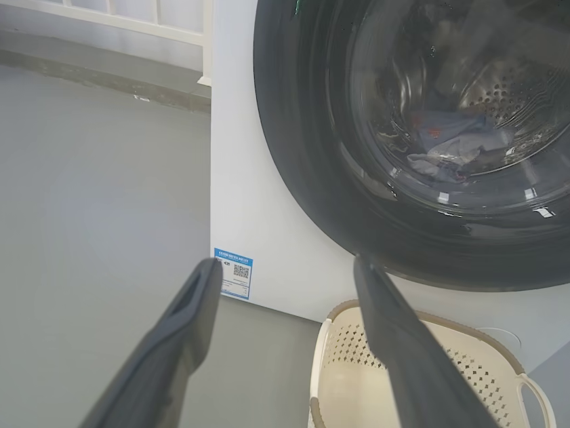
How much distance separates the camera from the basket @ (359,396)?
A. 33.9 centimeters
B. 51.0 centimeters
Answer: B
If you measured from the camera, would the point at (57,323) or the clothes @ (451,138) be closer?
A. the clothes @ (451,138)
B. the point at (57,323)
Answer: A
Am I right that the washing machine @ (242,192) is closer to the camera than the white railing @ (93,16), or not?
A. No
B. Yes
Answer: B
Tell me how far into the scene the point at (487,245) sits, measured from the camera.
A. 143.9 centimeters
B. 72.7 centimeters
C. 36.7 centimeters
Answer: C
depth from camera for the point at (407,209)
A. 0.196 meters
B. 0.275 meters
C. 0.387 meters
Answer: C
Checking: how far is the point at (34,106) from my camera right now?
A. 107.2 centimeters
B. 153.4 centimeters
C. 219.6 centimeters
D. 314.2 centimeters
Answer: A
